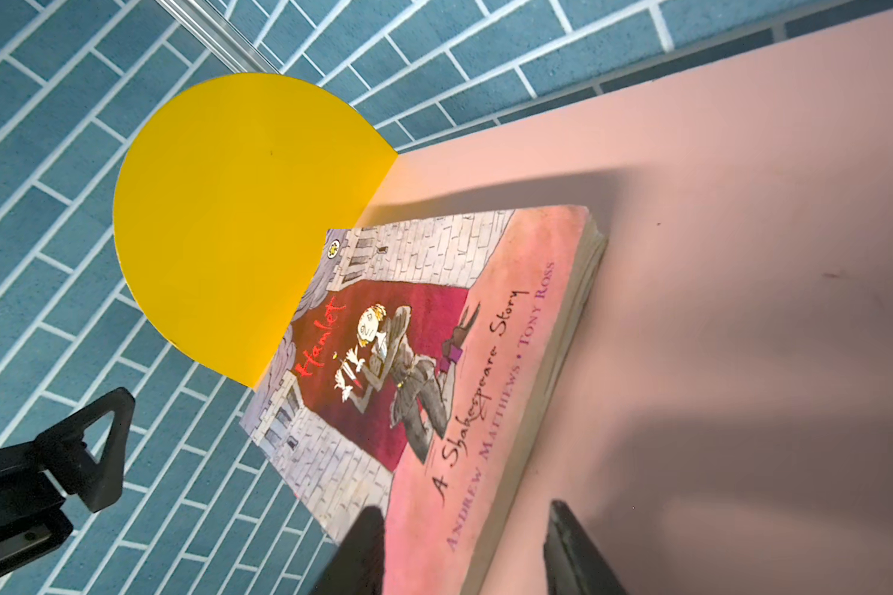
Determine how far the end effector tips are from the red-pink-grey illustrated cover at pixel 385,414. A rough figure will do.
7 centimetres
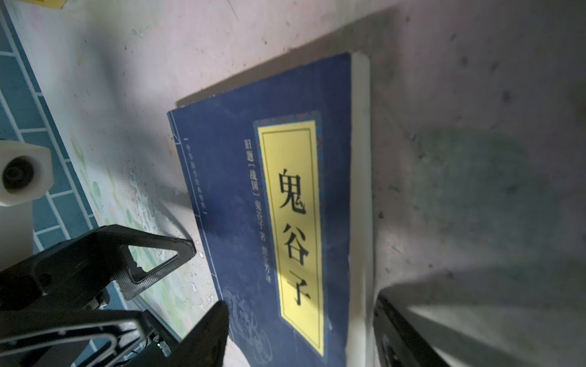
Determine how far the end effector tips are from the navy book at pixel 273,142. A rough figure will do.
7 centimetres
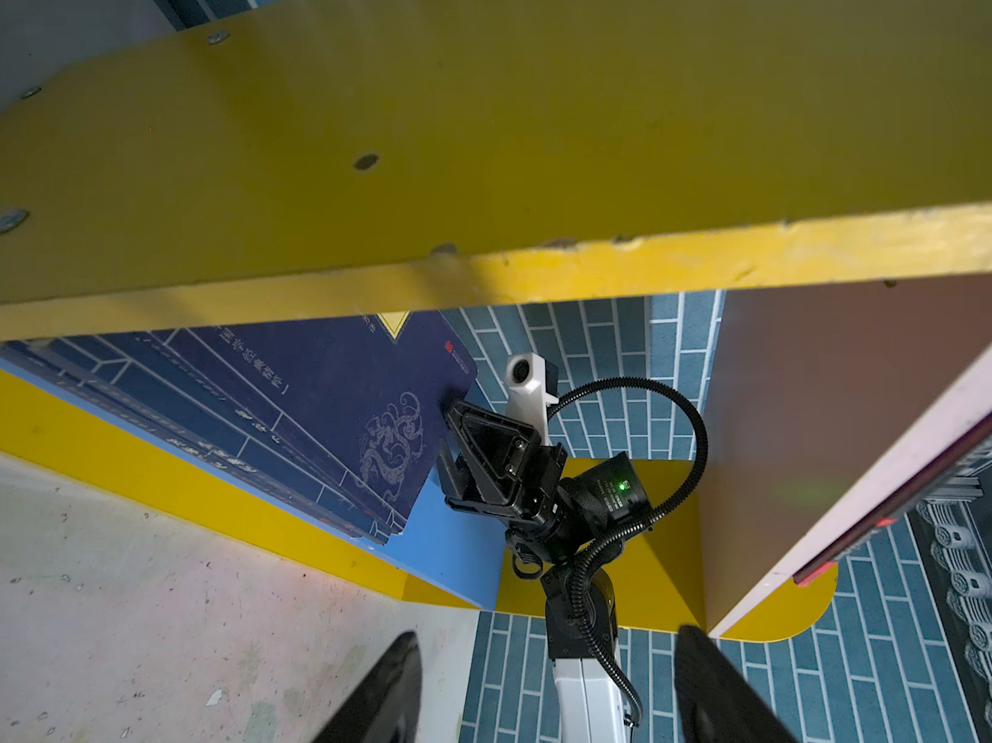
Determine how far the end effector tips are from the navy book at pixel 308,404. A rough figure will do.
15 centimetres
